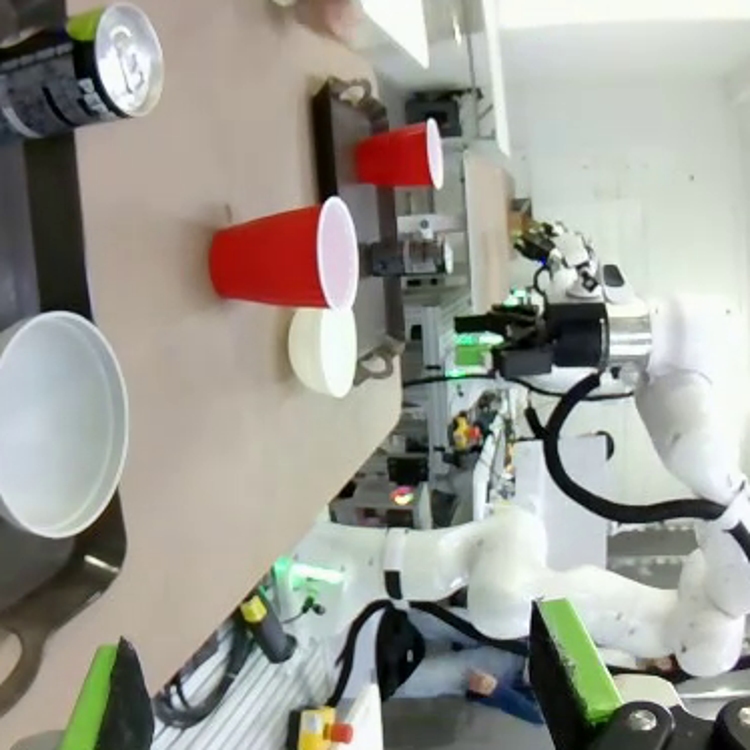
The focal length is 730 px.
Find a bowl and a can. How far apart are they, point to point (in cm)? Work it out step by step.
Bowl: pixel (39, 406), depth ~ 38.1 cm
Can: pixel (43, 83), depth ~ 29.9 cm
Difference across the image ~ 15.2 cm
Depth difference = 38.1 - 29.9 = 8.2 cm
Straight-line distance = sqrt(difference across the image**2 + depth difference**2) = sqrt(15.2**2 + 8.2**2) = 17.3 cm
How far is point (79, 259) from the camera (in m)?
0.41
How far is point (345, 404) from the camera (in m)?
0.94
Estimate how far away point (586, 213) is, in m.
4.80
